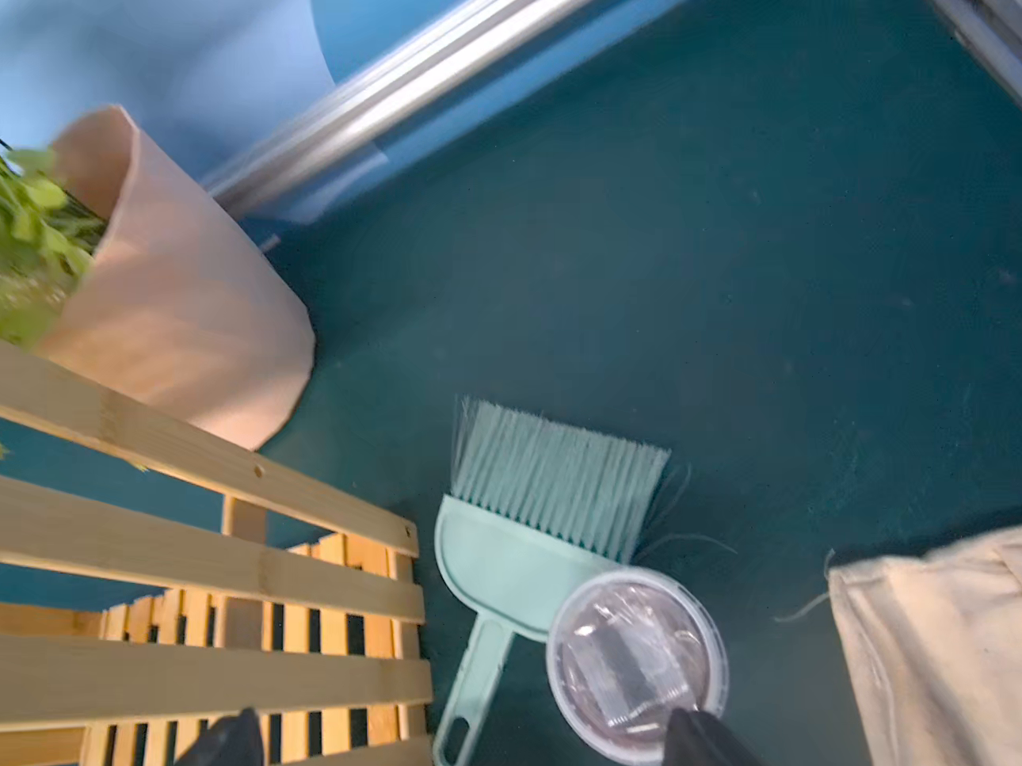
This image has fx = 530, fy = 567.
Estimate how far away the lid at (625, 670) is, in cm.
20.5
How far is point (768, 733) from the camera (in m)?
0.237
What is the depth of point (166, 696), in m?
0.173
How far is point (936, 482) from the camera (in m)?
0.240
